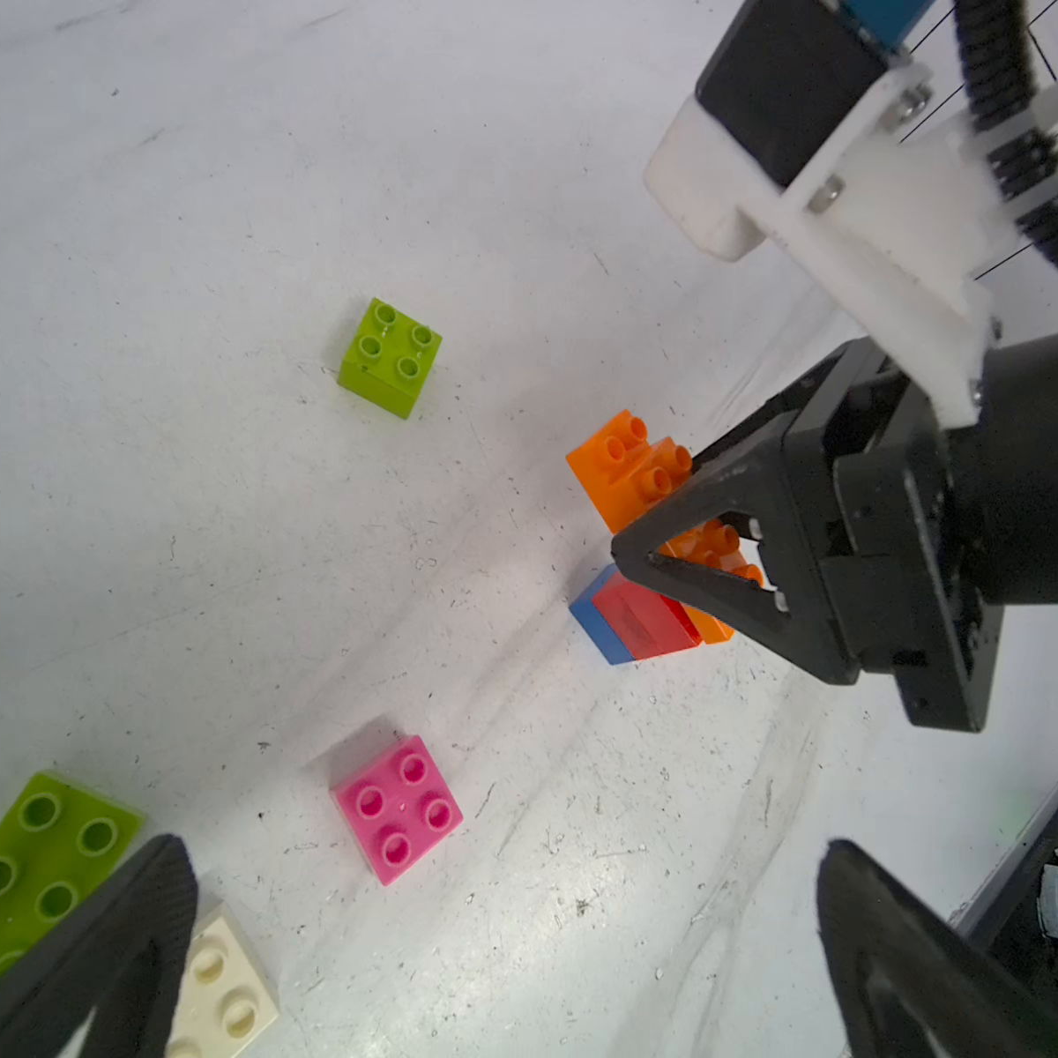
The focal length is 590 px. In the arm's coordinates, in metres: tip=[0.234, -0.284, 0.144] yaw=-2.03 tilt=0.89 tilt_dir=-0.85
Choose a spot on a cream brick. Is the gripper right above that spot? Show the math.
Cream brick: at (222, 989)
Going straight down, the gripper lands at: (366, 810)
Error right in the picture ≈ -0.036 m
Error up in the picture ≈ -0.041 m
Picture right, in the arm's axes = (cos(yaw), sin(yaw)) = (cos(-2.03), sin(-2.03)) = (-0.443, -0.896)
Picture up, in the arm's axes = (-sin(yaw), cos(yaw)) = (0.896, -0.443)
Move = error right × picture right + error up × picture up = -0.036 × (-0.443, -0.896) + (-0.041) × (0.896, -0.443) = (-0.021, 0.050) m
Goal = tip + move = (0.234, -0.284) + (-0.021, 0.050) = (0.213, -0.234) m
Length of the move = √((-0.021)² + 0.050²) = 0.054 m
Lined up (within 0.02 m)? 0.054 ≥ 0.02, so no
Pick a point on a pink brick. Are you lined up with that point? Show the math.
Pink brick: at (398, 804)
Going straight down, the gripper lands at: (366, 810)
Error right in the picture ≈ 0.011 m
Error up in the picture ≈ 0.001 m
Picture right, in the arm's axes = (cos(yaw), sin(yaw)) = (cos(-2.03), sin(-2.03)) = (-0.443, -0.896)
Picture up, in the arm's axes = (-sin(yaw), cos(yaw)) = (0.896, -0.443)
Move = error right × picture right + error up × picture up = 0.011 × (-0.443, -0.896) + 0.001 × (0.896, -0.443) = (-0.004, -0.010) m
Goal = tip + move = (0.234, -0.284) + (-0.004, -0.010) = (0.230, -0.294) m
Length of the move = √((-0.004)² + (-0.010)²) = 0.011 m
Lined up (within 0.02 m)? 0.011 < 0.02, so yes
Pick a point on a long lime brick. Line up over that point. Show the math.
Long lime brick: at (2, 905)
Going straight down, the gripper lands at: (366, 810)
Error right in the picture ≈ -0.090 m
Error up in the picture ≈ -0.019 m
Picture right, in the arm's axes = (cos(yaw), sin(yaw)) = (cos(-2.03), sin(-2.03)) = (-0.443, -0.896)
Picture up, in the arm's axes = (-sin(yaw), cos(yaw)) = (0.896, -0.443)
Move = error right × picture right + error up × picture up = -0.090 × (-0.443, -0.896) + (-0.019) × (0.896, -0.443) = (0.023, 0.089) m
Goal = tip + move = (0.234, -0.284) + (0.023, 0.089) = (0.257, -0.195) m
Length of the move = √(0.023² + 0.089²) = 0.092 m
Lined up before the move (within 0.02 m)? 0.092 ≥ 0.02, so no
